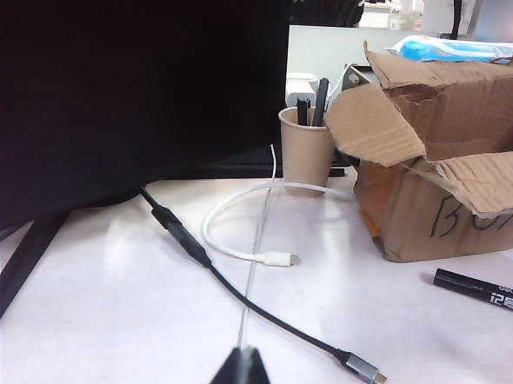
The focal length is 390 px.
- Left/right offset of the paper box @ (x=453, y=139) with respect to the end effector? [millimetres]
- 179 millimeters to the right.
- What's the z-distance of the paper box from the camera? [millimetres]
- Approximately 408 millimeters.
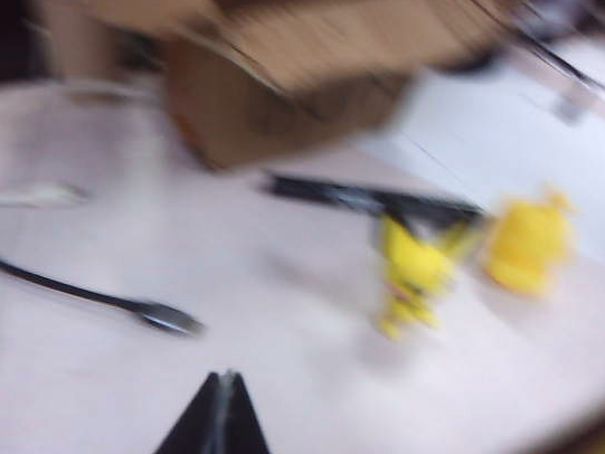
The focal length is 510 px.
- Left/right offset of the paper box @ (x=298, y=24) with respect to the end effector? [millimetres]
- 18 millimeters to the right.
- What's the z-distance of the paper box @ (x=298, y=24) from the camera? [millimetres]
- Approximately 270 millimeters.
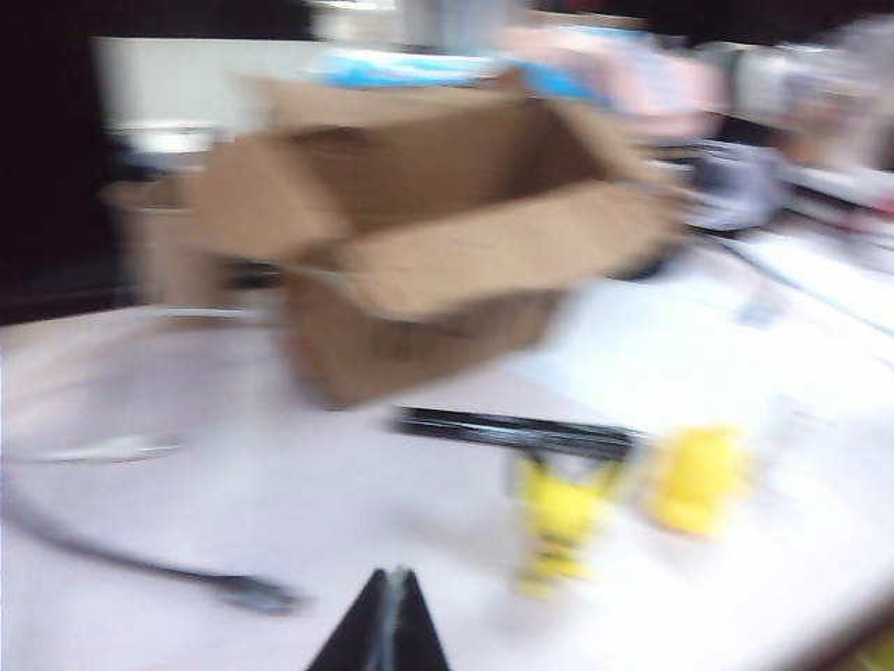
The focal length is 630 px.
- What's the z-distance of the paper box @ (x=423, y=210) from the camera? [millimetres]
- Approximately 434 millimeters.
